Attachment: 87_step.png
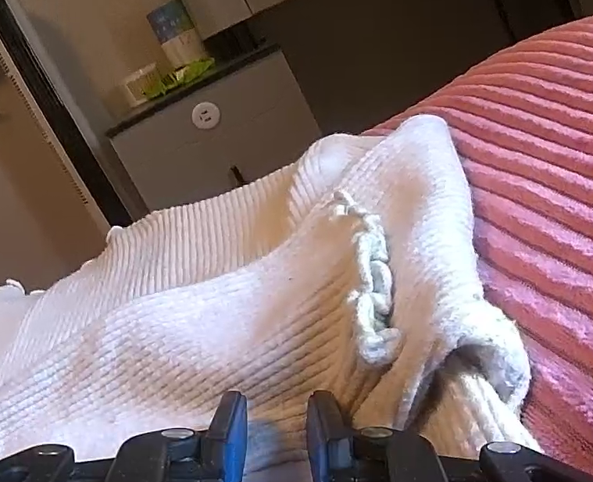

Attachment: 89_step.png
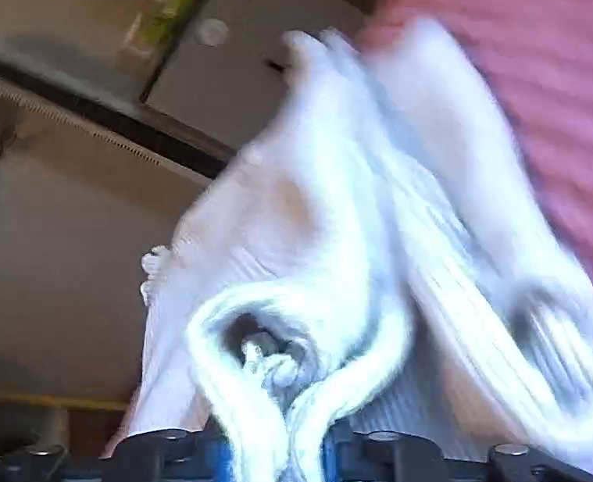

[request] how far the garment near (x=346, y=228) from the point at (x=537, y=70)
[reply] Around 0.085 m.
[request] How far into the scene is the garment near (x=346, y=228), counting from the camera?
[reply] Around 0.157 m.
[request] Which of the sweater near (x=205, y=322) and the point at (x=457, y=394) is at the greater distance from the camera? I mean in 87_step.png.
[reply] The sweater near (x=205, y=322).
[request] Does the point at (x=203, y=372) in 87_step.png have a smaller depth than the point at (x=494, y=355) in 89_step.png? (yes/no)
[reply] No.
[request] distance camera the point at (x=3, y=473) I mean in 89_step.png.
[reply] Around 0.075 m.
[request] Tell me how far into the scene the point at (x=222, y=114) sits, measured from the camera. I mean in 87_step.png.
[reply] Around 1.156 m.
